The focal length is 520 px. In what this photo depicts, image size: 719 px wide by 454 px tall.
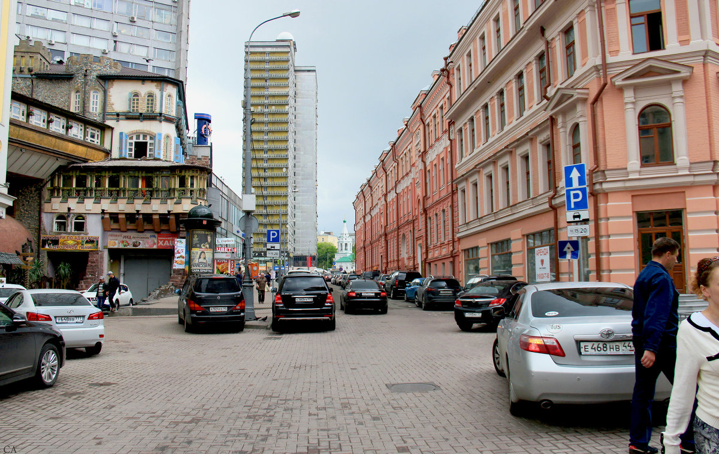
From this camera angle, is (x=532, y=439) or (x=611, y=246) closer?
(x=532, y=439)

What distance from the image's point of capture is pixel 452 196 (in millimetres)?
35281

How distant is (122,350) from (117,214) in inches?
1106

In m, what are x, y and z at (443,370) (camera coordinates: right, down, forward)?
(1.43, 2.44, 8.84)

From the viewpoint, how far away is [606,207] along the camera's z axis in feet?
56.3

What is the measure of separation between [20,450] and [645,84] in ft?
61.3

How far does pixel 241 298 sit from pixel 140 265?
84.4ft

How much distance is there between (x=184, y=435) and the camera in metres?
5.28

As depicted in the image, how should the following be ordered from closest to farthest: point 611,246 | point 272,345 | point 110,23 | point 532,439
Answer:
point 532,439 < point 272,345 < point 611,246 < point 110,23

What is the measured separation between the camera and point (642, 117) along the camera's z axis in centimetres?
1736

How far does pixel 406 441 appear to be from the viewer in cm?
504

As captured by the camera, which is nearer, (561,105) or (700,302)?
(700,302)

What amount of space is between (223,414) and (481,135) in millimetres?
26160

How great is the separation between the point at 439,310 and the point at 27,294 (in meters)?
18.6

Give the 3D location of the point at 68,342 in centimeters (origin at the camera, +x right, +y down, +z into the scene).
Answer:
(-593, 234, 1062)

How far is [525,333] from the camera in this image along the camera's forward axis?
5.46 m

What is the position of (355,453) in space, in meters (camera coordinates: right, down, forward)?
(-0.04, 2.03, 4.68)

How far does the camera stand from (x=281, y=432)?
5.37 m

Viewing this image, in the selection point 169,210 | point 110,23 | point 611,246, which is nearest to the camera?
point 611,246

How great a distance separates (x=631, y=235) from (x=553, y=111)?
5992 millimetres

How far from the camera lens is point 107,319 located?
2211 centimetres

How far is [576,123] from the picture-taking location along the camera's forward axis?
1930 centimetres

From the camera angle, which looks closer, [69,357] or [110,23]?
[69,357]
